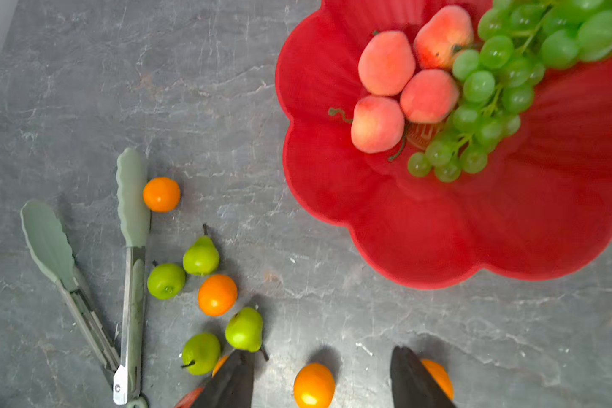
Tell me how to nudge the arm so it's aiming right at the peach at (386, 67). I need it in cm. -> Right: 4.6 cm, up: 7.7 cm
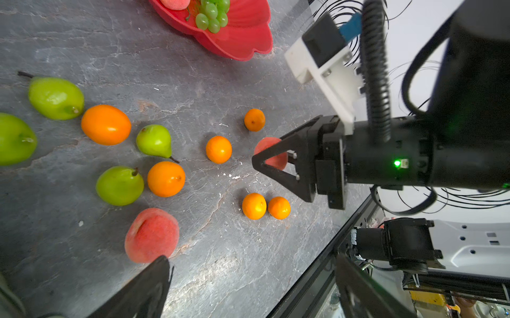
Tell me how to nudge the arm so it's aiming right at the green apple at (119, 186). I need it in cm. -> Left: 10.4 cm, up: 0.9 cm
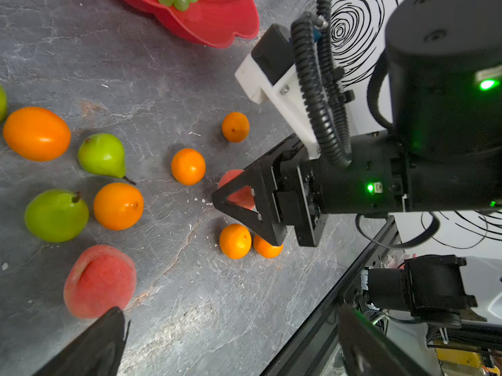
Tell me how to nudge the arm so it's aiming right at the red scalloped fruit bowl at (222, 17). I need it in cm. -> Left: 1.3 cm, up: 13.5 cm
